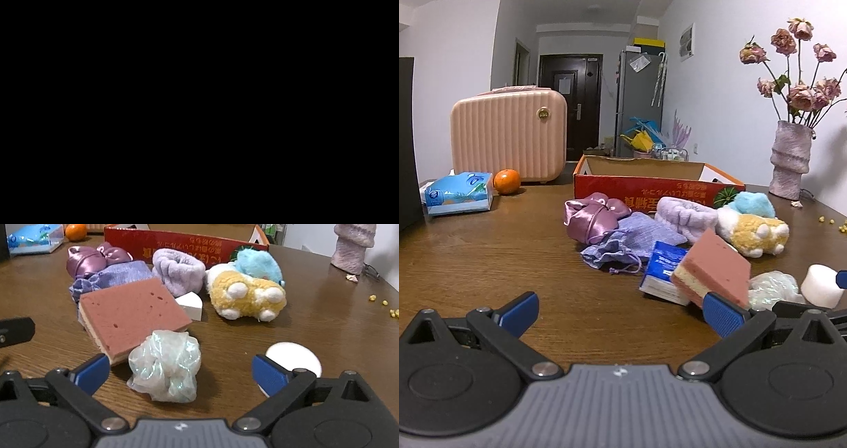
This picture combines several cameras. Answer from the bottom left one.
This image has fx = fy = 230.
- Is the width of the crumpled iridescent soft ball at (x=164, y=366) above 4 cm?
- Yep.
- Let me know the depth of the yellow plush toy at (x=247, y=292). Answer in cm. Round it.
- Around 28 cm.
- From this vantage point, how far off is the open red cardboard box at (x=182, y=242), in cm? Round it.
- Around 43 cm.
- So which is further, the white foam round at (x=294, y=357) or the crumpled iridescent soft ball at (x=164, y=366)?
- The white foam round.
